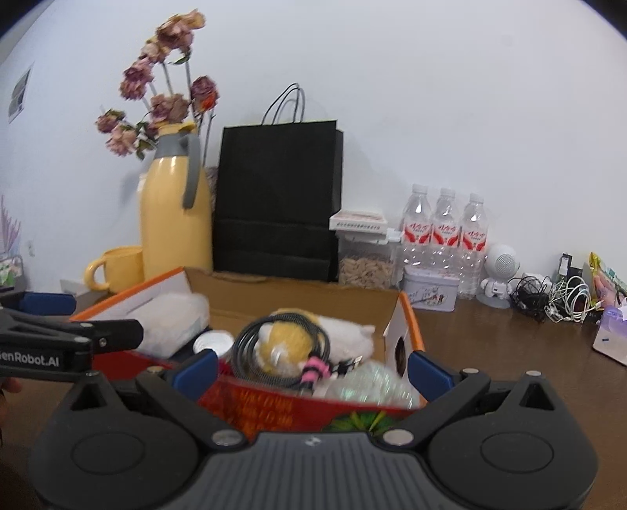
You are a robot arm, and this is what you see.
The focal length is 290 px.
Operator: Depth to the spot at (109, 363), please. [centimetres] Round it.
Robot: 20
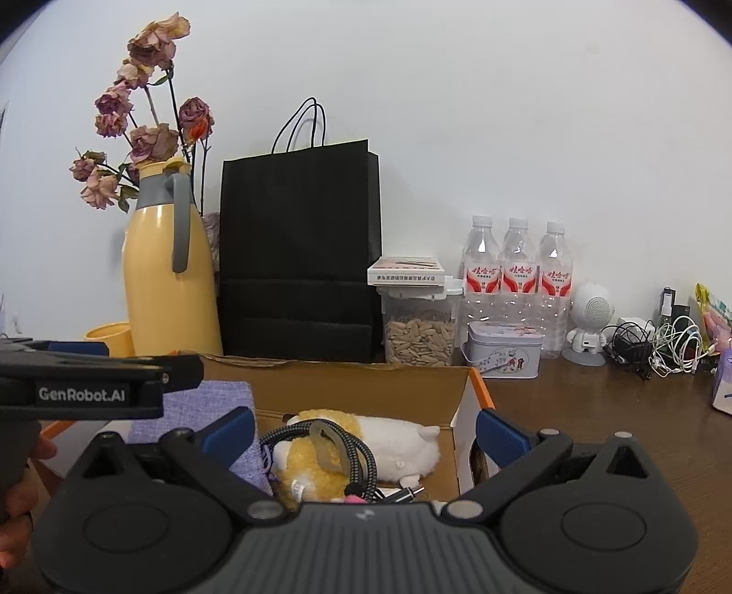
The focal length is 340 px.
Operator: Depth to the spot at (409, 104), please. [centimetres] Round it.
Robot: 49
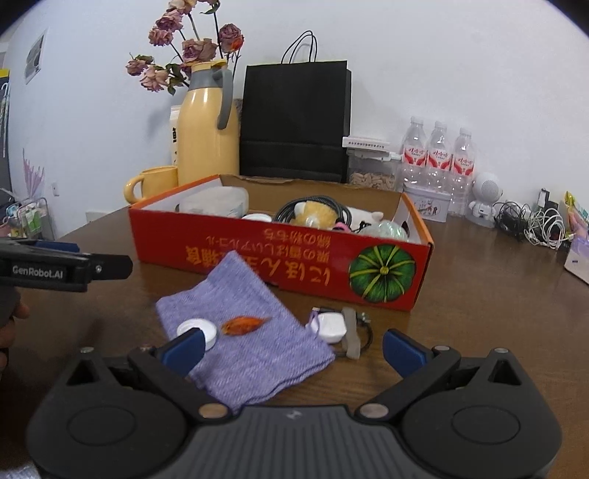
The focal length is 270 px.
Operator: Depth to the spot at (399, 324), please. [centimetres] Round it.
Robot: 23
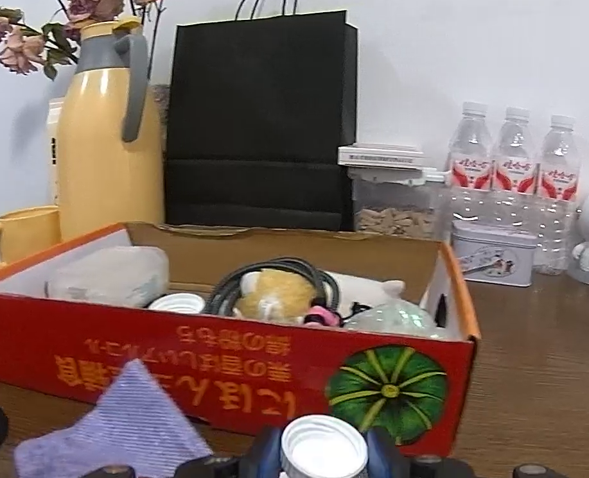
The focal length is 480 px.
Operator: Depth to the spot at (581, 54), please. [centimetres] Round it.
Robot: 58
